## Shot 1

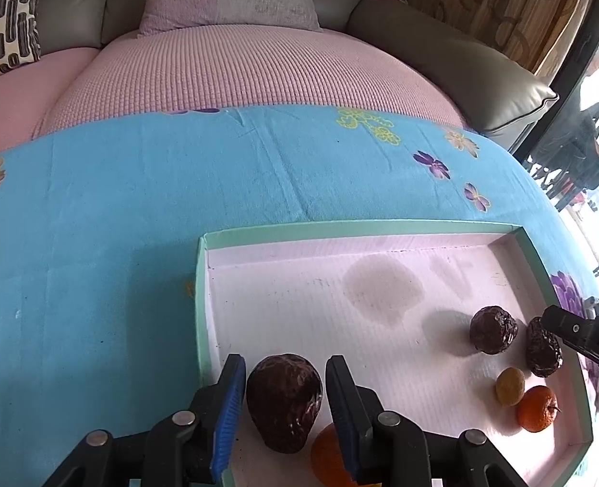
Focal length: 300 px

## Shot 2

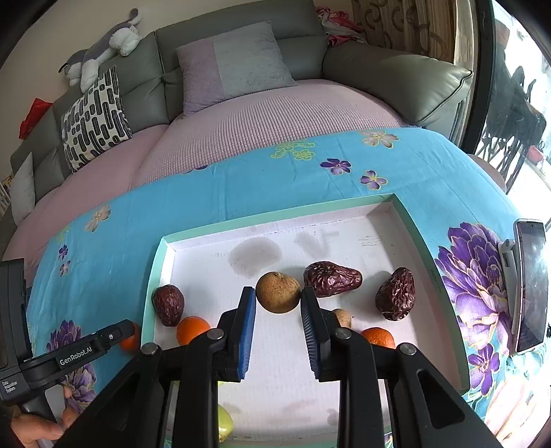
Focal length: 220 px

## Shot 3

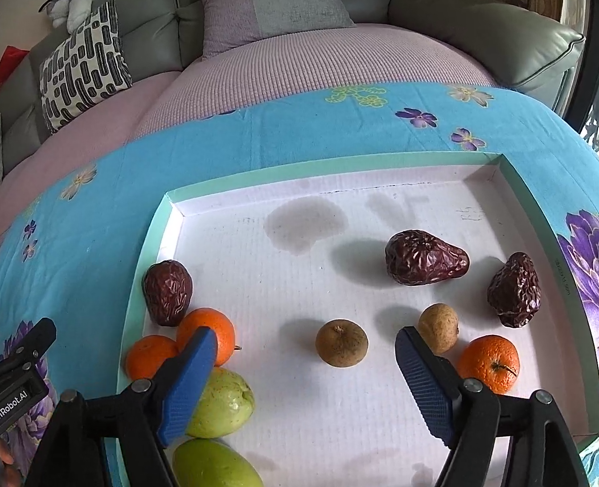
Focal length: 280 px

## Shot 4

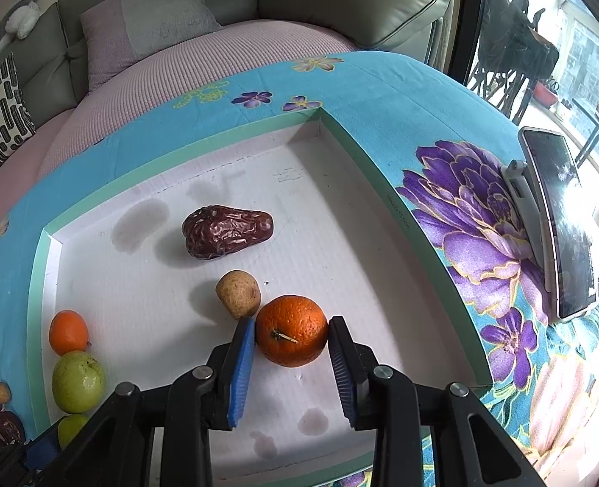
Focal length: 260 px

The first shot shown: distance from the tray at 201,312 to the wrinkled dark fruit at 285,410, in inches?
2.2 in
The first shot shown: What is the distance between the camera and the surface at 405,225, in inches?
7.6 in
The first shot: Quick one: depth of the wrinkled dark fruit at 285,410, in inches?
3.9 in
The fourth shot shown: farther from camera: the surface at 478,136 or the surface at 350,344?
the surface at 478,136
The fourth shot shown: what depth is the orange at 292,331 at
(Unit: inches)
4.3 in
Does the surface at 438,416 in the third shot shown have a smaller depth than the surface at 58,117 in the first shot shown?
yes
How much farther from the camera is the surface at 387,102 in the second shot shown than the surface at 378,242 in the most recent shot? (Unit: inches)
12.8 in
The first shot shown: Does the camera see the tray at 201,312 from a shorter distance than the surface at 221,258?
yes
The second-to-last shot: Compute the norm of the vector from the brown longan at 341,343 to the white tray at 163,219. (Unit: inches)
6.7 in
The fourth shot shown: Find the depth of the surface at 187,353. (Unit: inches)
5.4 in
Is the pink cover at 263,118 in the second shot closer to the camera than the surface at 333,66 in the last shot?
no
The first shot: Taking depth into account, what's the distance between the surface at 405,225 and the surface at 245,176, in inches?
5.0 in
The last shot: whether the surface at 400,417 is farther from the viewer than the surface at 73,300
no
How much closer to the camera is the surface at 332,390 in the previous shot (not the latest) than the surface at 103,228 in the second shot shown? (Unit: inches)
8.1 in
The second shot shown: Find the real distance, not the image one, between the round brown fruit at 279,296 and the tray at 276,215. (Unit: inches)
5.5 in
